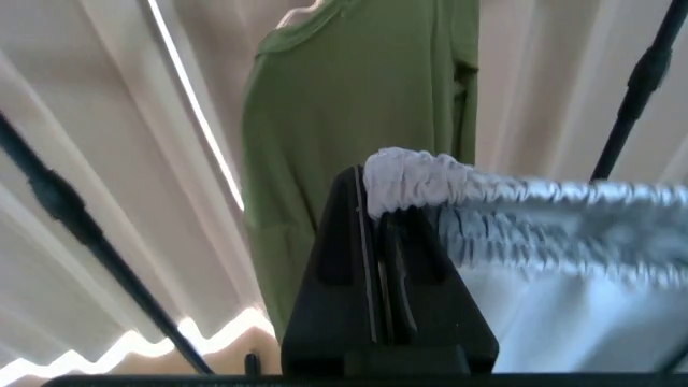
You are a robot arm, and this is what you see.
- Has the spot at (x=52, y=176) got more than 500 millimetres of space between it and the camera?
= No
